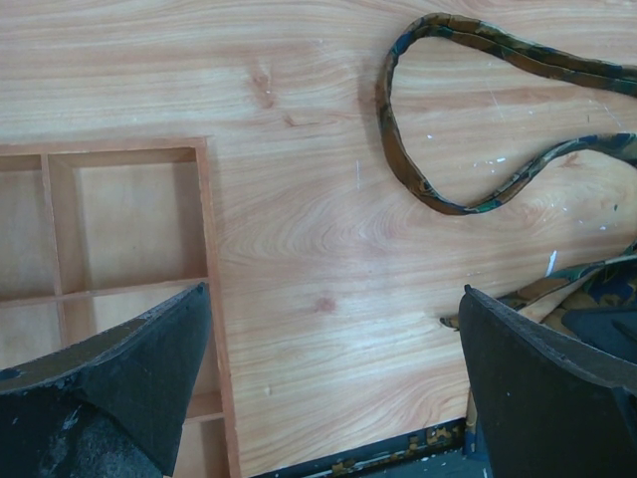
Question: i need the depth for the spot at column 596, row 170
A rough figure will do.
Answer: 391 mm

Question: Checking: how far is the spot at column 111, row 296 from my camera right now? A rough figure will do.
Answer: 295 mm

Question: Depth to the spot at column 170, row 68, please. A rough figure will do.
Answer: 310 mm

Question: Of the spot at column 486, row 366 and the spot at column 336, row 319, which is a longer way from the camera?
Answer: the spot at column 336, row 319

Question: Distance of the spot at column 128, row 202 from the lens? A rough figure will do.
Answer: 300 mm

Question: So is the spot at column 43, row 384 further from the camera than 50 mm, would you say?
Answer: yes

